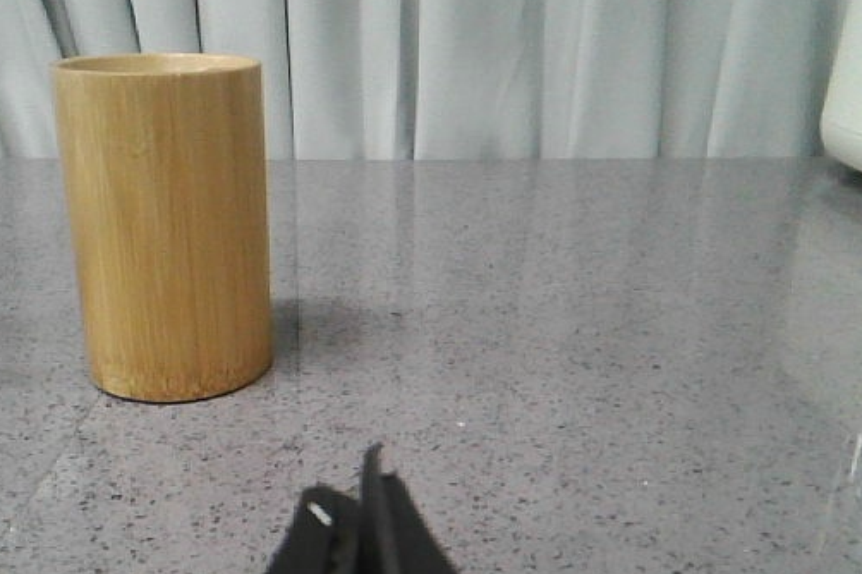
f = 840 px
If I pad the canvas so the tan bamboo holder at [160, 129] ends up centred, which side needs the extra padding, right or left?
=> left
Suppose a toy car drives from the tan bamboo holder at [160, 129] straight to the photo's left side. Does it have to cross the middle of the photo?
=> no
